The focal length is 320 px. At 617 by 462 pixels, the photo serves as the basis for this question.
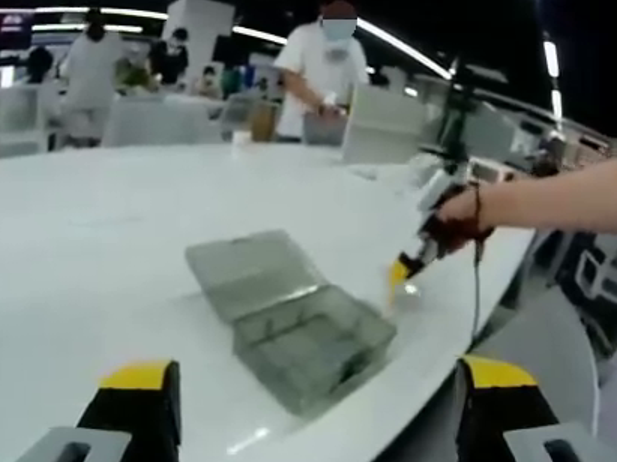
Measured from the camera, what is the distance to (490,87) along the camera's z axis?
4730mm

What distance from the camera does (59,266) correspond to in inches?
15.00

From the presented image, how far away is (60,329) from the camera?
286 mm

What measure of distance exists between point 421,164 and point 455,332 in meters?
0.266

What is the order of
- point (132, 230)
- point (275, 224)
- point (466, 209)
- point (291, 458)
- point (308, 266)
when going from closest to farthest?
1. point (291, 458)
2. point (466, 209)
3. point (308, 266)
4. point (132, 230)
5. point (275, 224)

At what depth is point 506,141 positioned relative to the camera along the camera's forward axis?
4651mm

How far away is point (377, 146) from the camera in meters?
1.498

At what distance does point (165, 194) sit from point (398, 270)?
0.556 meters

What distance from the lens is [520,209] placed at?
1.110 ft

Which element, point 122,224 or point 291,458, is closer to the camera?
point 291,458

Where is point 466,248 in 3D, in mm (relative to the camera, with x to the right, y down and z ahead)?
(418, 47, 777)

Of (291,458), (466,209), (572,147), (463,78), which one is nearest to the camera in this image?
(291,458)

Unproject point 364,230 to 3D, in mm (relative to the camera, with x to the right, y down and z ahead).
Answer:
(132, -2, 751)

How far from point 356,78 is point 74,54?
6.645 ft

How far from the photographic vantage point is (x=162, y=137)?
1.170 meters

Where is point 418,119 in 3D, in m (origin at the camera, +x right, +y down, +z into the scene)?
(0.627, -0.639, 1.678)

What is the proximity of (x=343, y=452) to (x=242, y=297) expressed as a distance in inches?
8.34

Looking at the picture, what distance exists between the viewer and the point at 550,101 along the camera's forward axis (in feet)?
13.730

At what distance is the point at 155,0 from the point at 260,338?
648.5cm

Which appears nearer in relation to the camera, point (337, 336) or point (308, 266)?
point (337, 336)

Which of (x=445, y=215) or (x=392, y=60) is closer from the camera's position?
(x=445, y=215)

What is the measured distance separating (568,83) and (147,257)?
599.0cm

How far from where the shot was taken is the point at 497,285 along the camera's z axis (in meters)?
0.615
